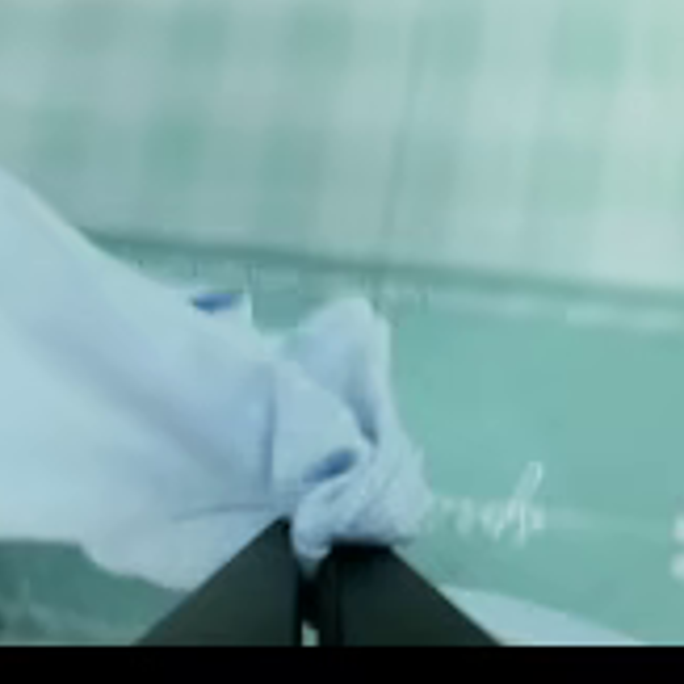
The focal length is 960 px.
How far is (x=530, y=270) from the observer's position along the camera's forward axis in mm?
537

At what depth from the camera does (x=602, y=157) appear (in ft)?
1.777

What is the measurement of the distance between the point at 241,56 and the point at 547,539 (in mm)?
342

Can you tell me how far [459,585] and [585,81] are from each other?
0.290 metres

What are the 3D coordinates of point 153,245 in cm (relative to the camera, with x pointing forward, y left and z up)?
(58.9, 11.7, 6.0)

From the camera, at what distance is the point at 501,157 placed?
1.818 feet

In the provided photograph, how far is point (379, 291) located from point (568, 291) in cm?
10.5

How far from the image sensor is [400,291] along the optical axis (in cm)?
55.1

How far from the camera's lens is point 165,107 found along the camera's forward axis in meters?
0.604

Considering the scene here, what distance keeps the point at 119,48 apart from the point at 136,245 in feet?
0.441

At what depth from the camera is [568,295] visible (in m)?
0.529

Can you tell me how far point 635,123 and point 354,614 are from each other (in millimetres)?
456

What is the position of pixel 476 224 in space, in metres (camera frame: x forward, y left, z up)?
(0.549, -0.076, 0.067)

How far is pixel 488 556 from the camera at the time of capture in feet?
1.681

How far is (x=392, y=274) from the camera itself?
55.4 cm

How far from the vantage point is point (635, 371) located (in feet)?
1.683

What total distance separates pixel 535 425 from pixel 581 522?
0.055 meters

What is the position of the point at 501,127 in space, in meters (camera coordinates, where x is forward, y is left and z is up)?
(0.558, -0.091, 0.123)
